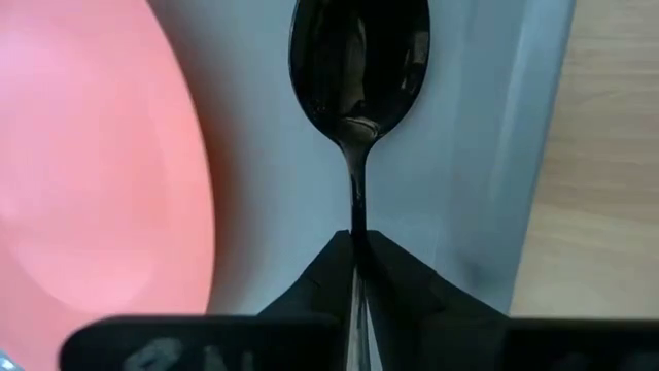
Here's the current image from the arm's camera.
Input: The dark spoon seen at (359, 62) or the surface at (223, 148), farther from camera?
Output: the surface at (223, 148)
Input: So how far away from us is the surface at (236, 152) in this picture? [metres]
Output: 0.131 metres
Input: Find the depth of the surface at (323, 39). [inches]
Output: 3.8 inches
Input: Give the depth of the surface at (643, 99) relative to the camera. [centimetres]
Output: 8.6 centimetres
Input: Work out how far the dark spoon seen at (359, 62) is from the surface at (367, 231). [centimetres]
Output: 4.9 centimetres
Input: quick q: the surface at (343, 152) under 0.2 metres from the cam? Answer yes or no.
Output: yes
